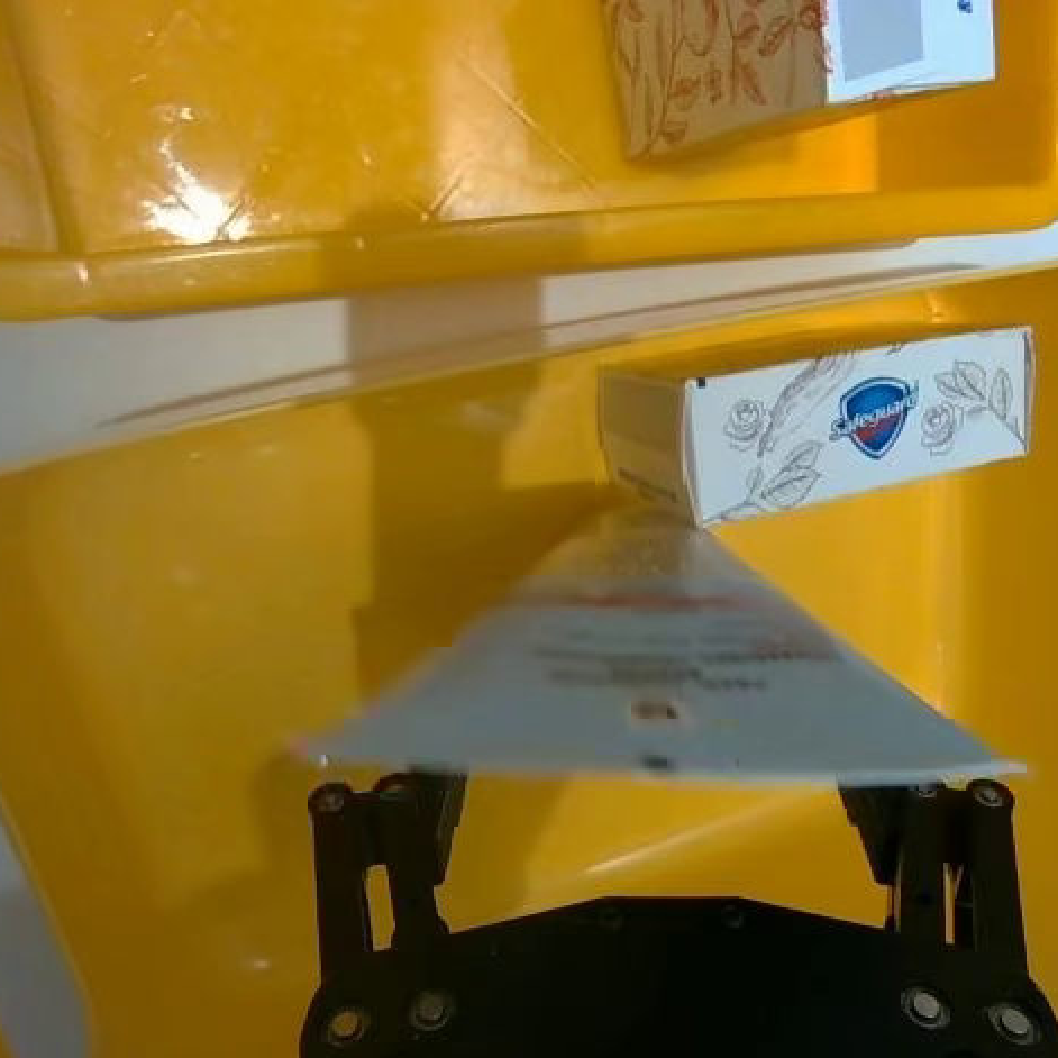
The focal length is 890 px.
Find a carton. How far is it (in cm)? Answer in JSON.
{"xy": [821, 434], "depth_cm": 20.2}
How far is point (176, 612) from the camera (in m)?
0.23
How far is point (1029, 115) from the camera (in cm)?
20.6
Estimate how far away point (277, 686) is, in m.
0.25
